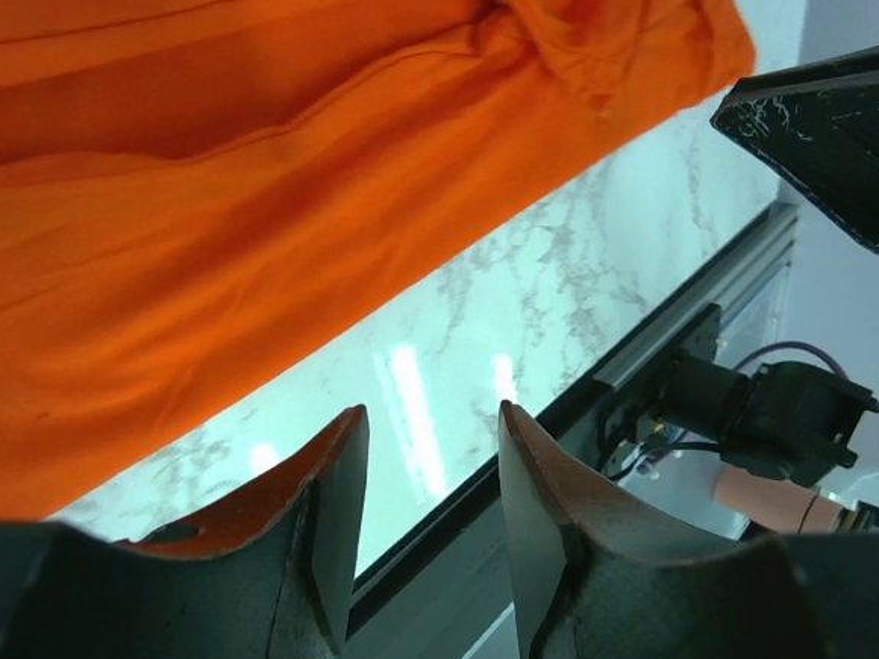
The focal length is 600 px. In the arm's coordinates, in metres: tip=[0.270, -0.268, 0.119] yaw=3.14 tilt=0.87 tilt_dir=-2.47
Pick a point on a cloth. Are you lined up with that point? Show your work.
Cloth: at (200, 170)
Spot straight below the gripper: (237, 314)
Gap right in the picture ≈ -0.013 m
Gap up in the picture ≈ 0.055 m
Picture right, in the arm's axes = (cos(yaw), sin(yaw)) = (cos(3.14), sin(3.14)) = (-1.000, 0.002)
Picture up, in the arm's axes = (-sin(yaw), cos(yaw)) = (-0.002, -1.000)
Move = gap right * picture right + gap up * picture up = -0.013 * (-1.000, 0.002) + 0.055 * (-0.002, -1.000) = (0.013, -0.055) m
Target = tip + move = (0.270, -0.268) + (0.013, -0.055) = (0.283, -0.323) m
Distance to move = sqrt(0.013^2 + (-0.055)^2) = 0.057 m
Lined up (within 0.02 m)? 0.057 >= 0.02, so no
